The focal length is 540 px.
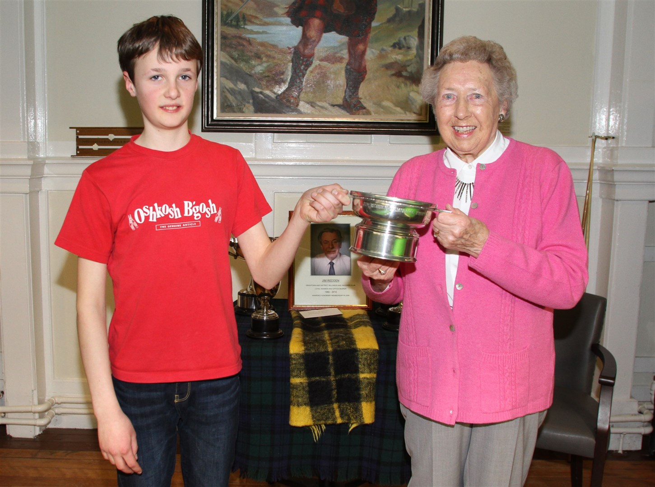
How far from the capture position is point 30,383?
2875mm

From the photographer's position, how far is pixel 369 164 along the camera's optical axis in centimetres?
278

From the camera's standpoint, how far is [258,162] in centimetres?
277

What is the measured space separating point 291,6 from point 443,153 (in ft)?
4.81

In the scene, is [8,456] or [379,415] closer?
[379,415]

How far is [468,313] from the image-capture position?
1.46 metres

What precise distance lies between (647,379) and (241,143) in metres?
2.61

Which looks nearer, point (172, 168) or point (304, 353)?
point (172, 168)

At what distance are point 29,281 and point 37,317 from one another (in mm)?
212

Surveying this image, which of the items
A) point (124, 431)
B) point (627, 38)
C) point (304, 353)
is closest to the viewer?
point (124, 431)

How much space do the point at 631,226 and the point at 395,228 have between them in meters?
1.97

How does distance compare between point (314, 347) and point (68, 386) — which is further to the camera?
point (68, 386)

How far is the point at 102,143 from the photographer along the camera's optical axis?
2793 mm

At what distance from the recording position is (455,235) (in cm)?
132

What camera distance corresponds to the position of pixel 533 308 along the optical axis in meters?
1.48

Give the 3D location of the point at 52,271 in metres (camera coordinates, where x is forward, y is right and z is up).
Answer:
(2.92, -1.50, -0.15)

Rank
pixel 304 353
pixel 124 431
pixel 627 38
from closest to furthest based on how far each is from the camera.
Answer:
pixel 124 431 → pixel 304 353 → pixel 627 38

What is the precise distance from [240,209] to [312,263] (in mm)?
1195

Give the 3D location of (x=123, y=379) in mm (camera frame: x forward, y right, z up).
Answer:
(1314, -499, -333)

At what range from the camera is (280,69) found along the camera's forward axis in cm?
272

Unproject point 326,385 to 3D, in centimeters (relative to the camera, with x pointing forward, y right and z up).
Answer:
(222, 0, -59)

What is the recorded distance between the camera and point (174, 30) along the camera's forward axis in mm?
1314

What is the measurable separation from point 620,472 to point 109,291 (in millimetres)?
2829
